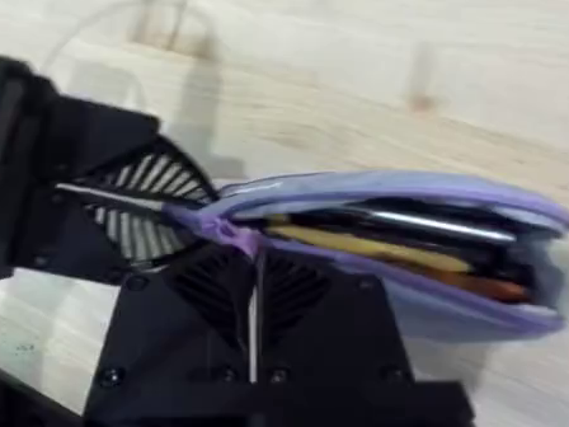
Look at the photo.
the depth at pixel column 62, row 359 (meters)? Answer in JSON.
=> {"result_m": 0.355}
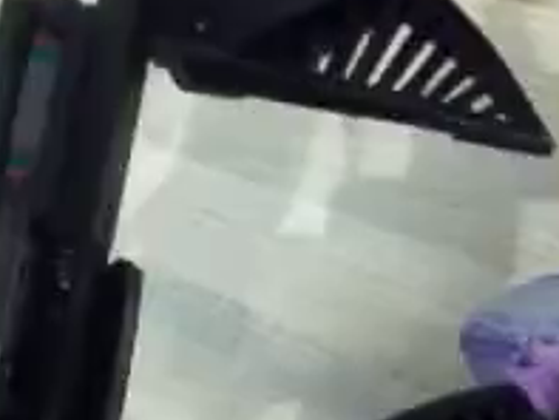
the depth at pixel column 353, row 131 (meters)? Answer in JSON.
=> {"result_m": 0.395}
